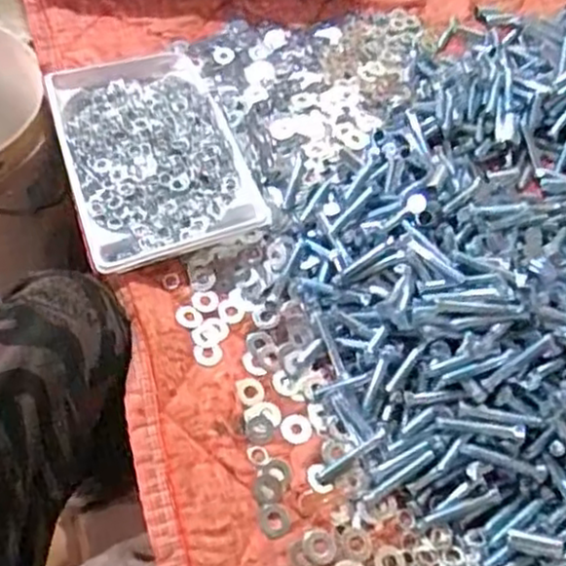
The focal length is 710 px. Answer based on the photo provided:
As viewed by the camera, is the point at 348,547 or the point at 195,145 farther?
the point at 195,145

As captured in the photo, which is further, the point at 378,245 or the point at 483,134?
the point at 483,134

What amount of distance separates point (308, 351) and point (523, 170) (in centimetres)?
29.5

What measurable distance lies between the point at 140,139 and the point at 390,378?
30.1cm

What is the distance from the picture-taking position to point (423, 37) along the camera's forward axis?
773 mm

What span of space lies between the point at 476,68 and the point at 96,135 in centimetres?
38.4

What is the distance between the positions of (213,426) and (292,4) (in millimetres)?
497

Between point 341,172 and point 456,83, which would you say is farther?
point 456,83

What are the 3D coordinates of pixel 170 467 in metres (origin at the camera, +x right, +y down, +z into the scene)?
(-0.079, 0.128, 0.496)

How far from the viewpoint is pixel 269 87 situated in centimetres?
69.6

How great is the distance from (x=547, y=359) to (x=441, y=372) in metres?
0.076

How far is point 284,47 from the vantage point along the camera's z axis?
738 millimetres

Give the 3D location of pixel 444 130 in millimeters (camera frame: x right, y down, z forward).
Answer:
(149, -144, 671)

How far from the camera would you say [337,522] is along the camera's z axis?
0.499 metres

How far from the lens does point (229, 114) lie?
2.224ft

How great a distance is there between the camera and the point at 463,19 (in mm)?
802

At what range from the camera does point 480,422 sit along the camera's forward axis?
0.513 metres

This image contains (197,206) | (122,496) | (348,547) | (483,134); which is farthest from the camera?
(122,496)

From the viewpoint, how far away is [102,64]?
0.676 metres

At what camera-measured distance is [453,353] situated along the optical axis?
1.754 feet

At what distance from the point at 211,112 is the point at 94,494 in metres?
0.528

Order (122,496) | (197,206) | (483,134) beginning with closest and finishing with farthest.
(197,206) → (483,134) → (122,496)

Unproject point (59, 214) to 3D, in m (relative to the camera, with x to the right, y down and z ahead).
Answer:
(-0.261, -0.080, 0.799)
